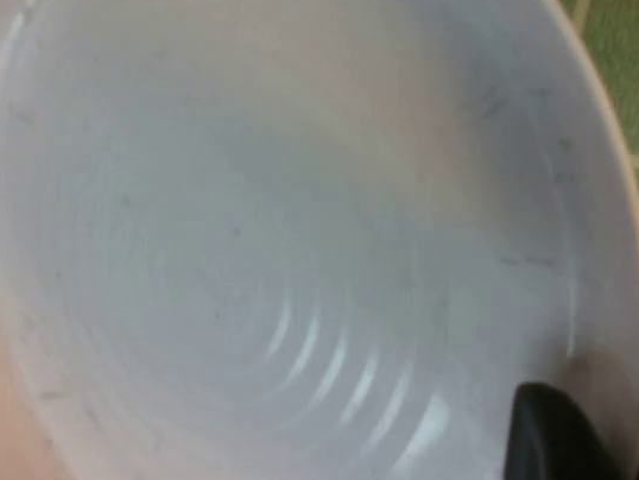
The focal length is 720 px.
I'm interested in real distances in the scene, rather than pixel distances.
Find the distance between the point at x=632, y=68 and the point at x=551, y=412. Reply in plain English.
Looks like 10.6 centimetres.
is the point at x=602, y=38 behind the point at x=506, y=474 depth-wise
yep
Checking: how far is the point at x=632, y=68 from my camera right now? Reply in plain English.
Depth: 17.5 centimetres.
